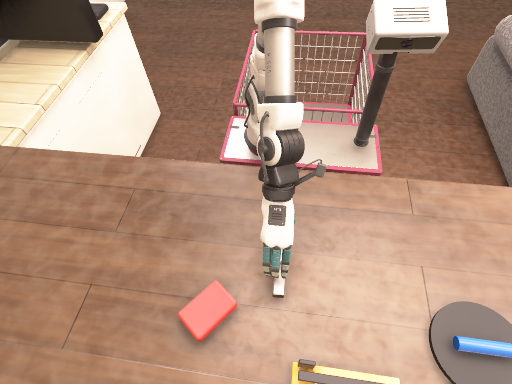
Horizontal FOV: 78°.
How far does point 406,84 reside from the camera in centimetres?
257.8

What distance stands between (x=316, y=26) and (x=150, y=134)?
2.061 m

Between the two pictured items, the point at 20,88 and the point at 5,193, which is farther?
the point at 20,88

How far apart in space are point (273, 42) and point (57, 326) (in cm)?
73.0

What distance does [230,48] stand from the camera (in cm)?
301.7

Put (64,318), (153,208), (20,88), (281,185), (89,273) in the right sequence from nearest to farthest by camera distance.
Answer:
(281,185) → (64,318) → (89,273) → (153,208) → (20,88)

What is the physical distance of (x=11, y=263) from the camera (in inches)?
30.56

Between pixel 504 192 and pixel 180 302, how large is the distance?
87.5 cm

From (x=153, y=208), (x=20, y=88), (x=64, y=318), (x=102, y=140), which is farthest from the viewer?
(x=102, y=140)

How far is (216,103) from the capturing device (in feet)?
8.343

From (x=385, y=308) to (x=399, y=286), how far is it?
0.208 ft

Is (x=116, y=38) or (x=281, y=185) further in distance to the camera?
(x=116, y=38)

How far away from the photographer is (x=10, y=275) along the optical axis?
0.758m

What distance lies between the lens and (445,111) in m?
2.369

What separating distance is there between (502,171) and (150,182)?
2192 millimetres

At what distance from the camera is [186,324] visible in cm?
65.1

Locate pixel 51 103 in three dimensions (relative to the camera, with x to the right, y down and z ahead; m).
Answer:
(-0.887, -0.384, 1.363)

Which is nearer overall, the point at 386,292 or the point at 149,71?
the point at 386,292

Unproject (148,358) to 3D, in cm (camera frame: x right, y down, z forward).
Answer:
(-21.9, 33.8, 63.8)

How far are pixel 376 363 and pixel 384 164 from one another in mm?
1685

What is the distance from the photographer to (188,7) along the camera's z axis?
3561mm

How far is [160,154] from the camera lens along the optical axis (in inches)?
88.09

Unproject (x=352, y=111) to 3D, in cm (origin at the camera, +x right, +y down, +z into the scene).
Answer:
(33.3, -27.7, 108.2)
